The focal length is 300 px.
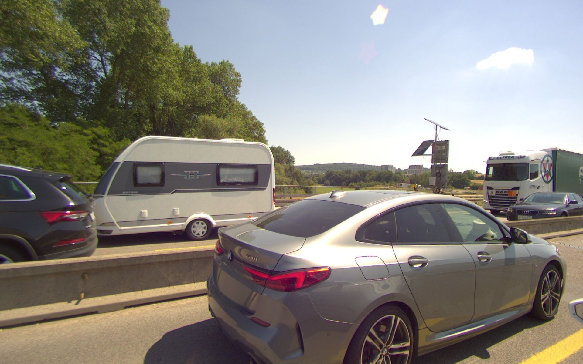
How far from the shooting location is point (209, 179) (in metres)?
7.68

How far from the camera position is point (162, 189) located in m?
7.13

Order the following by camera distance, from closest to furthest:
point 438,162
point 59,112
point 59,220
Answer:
point 59,220 < point 438,162 < point 59,112

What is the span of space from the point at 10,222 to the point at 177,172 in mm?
3957

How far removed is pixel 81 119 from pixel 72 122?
2.68 feet

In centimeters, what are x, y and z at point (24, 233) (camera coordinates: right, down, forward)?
(-318, 56, 354)

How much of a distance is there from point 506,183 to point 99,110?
40.3m

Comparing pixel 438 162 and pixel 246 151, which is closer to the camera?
pixel 246 151

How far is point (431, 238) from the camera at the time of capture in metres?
2.93

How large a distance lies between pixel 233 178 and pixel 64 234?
4.46 meters

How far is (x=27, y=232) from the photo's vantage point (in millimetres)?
3545

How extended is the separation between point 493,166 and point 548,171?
109 inches

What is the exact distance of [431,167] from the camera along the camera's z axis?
74.6 feet

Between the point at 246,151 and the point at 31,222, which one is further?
the point at 246,151

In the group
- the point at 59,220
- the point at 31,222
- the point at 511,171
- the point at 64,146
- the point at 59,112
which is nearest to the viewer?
the point at 31,222

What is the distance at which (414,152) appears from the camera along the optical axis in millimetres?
23002

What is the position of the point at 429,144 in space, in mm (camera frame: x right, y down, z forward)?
(10680, -2987, 23447)

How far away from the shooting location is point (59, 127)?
25.8 meters

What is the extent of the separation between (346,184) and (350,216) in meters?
16.7

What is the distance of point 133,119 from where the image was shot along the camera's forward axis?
4779cm

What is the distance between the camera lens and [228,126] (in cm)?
4460

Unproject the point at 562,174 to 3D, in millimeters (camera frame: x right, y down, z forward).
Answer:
(16917, -581, 18845)
